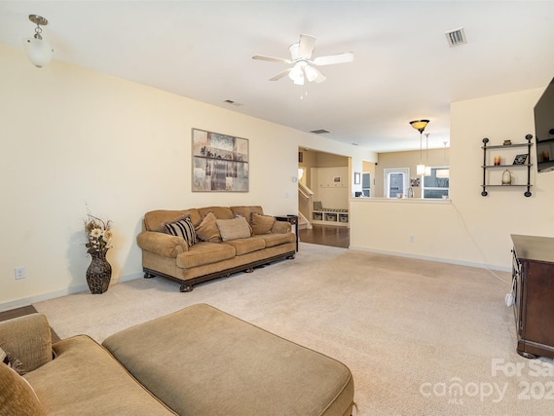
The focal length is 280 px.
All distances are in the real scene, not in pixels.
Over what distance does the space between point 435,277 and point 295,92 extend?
129 inches

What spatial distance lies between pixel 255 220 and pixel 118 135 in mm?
2369

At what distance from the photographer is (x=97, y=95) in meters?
3.51

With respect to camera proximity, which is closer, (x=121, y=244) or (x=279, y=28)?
(x=279, y=28)

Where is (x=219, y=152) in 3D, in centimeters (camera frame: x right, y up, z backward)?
(-99, 96, -492)

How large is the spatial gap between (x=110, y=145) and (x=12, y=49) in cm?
124

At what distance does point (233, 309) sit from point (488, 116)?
4.61m

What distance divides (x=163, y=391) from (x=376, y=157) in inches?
437

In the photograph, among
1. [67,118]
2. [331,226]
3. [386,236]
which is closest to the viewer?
[67,118]

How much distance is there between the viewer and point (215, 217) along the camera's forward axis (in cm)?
450

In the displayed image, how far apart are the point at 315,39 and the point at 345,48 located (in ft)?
1.74

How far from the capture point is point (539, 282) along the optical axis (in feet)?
6.43

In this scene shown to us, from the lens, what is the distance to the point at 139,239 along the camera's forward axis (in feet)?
12.5

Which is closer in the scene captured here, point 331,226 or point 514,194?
point 514,194

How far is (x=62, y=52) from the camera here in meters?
3.01

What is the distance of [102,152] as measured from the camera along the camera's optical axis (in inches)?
141

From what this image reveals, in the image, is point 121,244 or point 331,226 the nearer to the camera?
point 121,244

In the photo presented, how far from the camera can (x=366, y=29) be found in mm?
2516

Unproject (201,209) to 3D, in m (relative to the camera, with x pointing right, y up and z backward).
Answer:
(-1.20, -0.03, -4.52)

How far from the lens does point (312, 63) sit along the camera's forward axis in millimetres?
2844

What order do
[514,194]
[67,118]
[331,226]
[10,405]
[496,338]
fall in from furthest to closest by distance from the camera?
[331,226]
[514,194]
[67,118]
[496,338]
[10,405]

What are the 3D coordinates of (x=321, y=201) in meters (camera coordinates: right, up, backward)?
(1.62, 0.25, -10.27)

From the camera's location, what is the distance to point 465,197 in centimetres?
454
